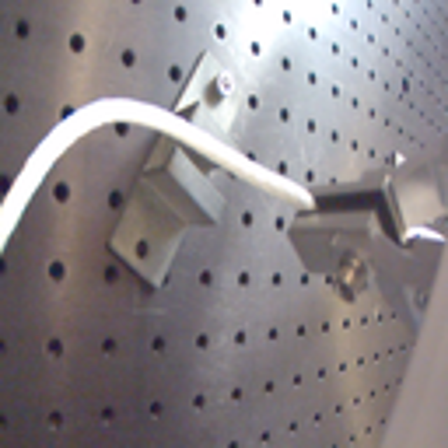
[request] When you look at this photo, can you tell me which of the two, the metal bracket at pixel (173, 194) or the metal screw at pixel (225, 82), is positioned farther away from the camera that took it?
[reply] metal screw
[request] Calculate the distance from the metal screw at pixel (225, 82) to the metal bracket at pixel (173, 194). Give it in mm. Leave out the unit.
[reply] 55
